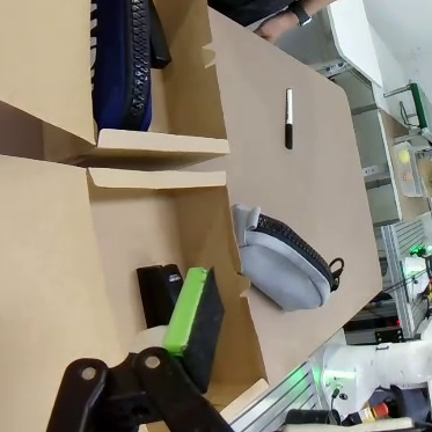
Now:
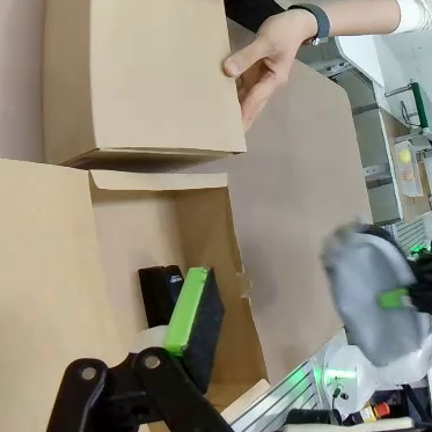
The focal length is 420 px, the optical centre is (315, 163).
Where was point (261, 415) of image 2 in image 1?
[260, 415]
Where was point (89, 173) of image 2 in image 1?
[87, 170]
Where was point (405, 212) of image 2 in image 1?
[404, 213]
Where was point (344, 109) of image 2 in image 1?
[343, 109]
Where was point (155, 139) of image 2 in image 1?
[154, 137]
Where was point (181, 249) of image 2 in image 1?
[179, 248]
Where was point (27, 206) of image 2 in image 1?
[25, 203]
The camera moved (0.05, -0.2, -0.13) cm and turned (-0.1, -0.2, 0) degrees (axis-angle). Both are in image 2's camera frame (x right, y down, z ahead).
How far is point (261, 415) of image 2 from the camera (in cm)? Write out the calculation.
Match in image 1: (260, 415)
Lens distortion: too large to triangulate
Depth by eye: about 72.3 cm
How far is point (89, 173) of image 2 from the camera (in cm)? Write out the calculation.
Match in image 1: (87, 170)
Lens distortion: too large to triangulate
Depth by eye: about 27.8 cm
